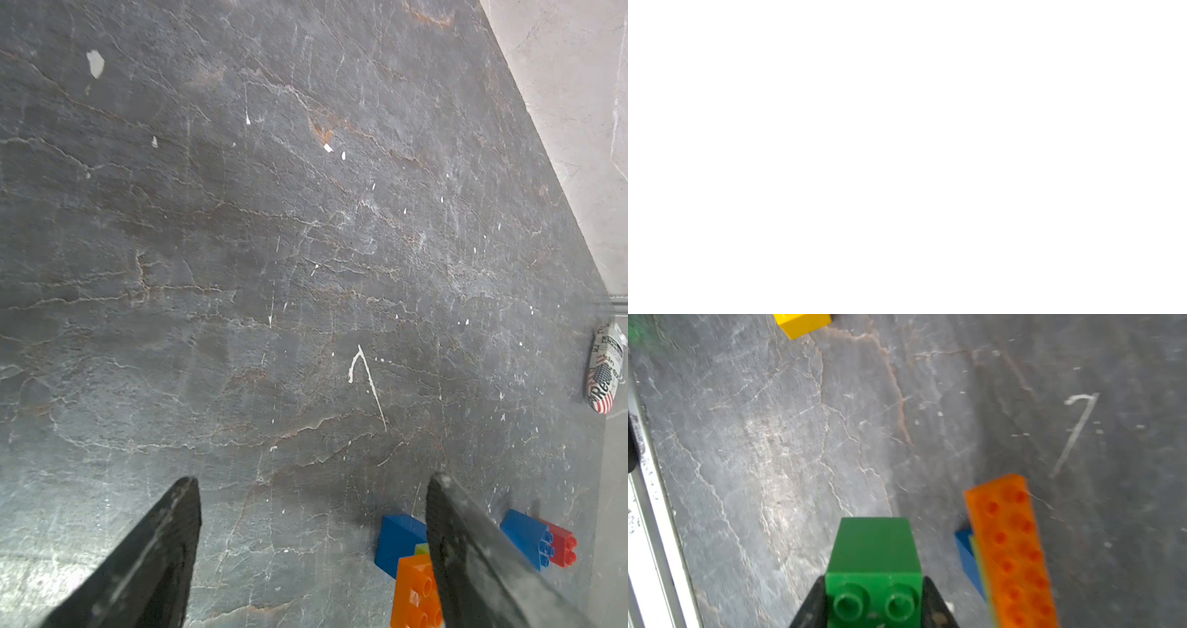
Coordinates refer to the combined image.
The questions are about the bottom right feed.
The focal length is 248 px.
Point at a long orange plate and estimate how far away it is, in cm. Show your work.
Pixel: (1012, 562)
Edge pixels: (984, 582), (1046, 569)
Apparent size = sqrt((1046 - 984)**2 + (582 - 569)**2) = 63 px
True size ~ 3.4 cm
Depth = focal length * true size / apparent size = 248 * 3.4 / 63 = 13.4 cm
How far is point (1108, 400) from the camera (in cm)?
19.0
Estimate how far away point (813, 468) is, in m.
0.182
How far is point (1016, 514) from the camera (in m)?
0.130
